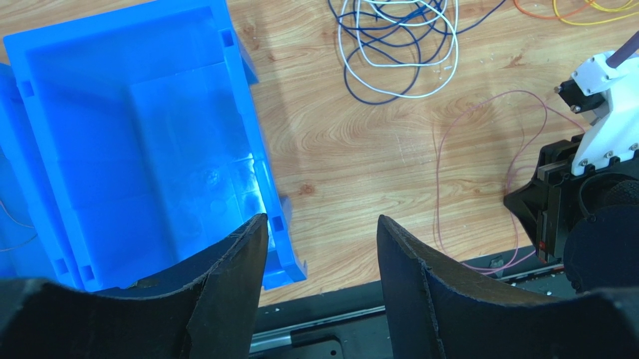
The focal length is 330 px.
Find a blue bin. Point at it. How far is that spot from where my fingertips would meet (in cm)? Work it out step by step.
Where the fingertips would meet: at (322, 224), depth ≈ 14.9 cm
Blue bin: at (135, 134), depth ≈ 32.6 cm
Forward = object depth − fingertip depth = 32.6 − 14.9 = 17.7 cm
Right of the fingertips ≈ -19.1 cm
Down from the fingertips ≈ -6.7 cm
Total distance = √(forward² + right² + down²) = √(17.7² + (-19.1)² + (-6.7)²) = 26.9 cm
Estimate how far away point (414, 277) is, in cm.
8.7
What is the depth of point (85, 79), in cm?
26.9
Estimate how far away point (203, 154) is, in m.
0.337
